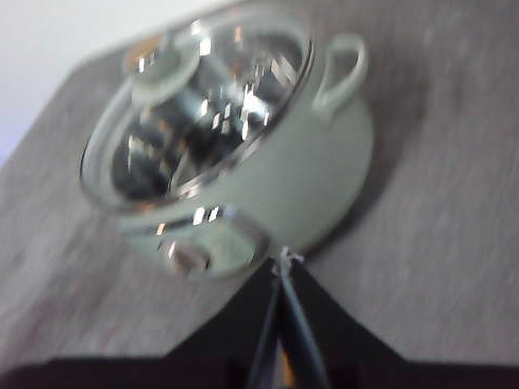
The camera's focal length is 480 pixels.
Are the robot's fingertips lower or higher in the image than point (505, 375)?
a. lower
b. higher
b. higher
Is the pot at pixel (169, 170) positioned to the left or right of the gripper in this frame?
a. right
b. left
b. left
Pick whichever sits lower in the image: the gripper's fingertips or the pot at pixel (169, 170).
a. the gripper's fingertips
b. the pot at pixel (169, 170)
a. the gripper's fingertips
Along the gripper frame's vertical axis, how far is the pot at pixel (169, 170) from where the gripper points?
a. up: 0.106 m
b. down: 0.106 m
b. down: 0.106 m
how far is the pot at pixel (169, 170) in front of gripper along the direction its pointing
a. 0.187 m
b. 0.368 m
b. 0.368 m
